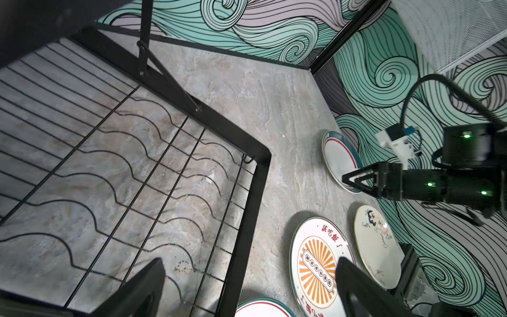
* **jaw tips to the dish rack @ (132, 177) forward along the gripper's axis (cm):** 15.2
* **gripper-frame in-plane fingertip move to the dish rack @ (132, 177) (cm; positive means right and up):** (-16.5, -4.4)
